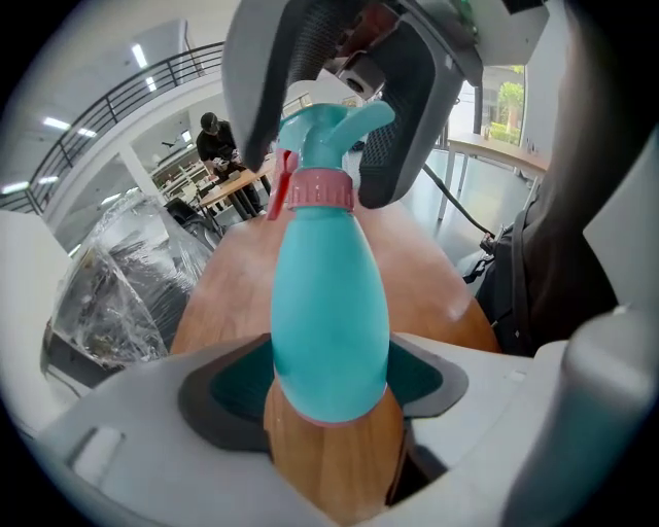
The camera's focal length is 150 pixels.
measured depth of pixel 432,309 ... 18.8 centimeters
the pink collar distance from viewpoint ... 5.8 centimeters
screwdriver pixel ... no screwdriver in this image
